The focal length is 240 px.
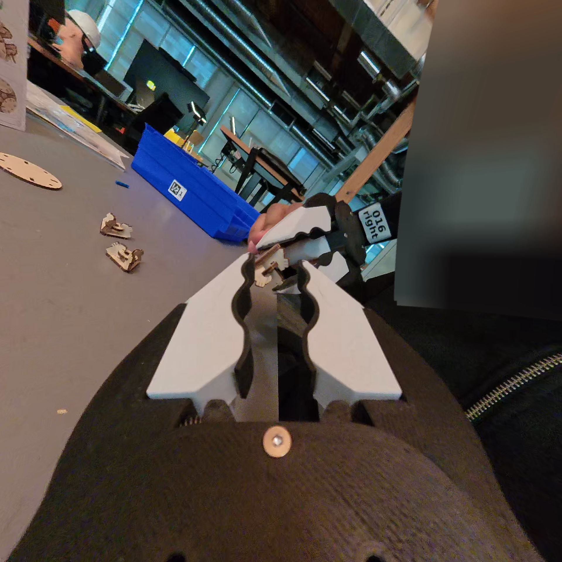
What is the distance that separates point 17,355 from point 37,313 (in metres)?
0.032

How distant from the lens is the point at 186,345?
7.7 centimetres

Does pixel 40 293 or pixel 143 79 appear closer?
pixel 40 293

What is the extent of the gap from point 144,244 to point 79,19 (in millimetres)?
2927

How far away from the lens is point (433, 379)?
0.067 m

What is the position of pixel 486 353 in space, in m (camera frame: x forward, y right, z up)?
(0.206, 0.180, -0.064)

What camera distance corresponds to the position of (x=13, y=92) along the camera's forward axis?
299mm

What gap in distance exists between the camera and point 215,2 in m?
3.874

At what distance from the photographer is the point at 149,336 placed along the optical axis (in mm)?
80

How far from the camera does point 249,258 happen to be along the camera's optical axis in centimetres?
12.7

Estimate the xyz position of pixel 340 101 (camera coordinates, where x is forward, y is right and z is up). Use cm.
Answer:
(407.4, 102.4, 310.8)

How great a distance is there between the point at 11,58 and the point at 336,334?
19.54 inches

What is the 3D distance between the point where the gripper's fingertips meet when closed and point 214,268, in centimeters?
26.4

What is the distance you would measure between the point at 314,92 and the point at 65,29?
3401 millimetres

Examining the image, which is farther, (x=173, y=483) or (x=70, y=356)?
(x=70, y=356)

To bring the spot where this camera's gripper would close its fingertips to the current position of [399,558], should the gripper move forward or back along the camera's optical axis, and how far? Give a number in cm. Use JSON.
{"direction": "back", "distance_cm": 11.6}

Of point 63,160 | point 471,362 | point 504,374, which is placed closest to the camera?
point 504,374

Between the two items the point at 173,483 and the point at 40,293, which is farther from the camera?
the point at 40,293

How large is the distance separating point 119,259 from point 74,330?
0.102 meters

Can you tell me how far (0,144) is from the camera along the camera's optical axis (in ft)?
0.845

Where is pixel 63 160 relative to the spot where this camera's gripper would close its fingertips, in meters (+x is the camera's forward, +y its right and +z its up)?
(0.179, -0.306, 0.154)

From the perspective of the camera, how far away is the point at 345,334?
0.266ft

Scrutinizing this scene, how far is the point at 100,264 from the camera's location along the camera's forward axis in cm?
21.0

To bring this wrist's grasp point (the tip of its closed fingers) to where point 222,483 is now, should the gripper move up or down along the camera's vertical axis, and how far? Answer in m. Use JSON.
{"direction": "down", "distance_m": 0.052}

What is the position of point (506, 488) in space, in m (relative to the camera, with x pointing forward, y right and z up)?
(0.152, 0.145, -0.134)

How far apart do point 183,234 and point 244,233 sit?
0.224 m

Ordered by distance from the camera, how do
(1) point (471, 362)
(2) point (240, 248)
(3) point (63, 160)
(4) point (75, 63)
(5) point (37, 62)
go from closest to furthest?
(1) point (471, 362) → (3) point (63, 160) → (2) point (240, 248) → (5) point (37, 62) → (4) point (75, 63)
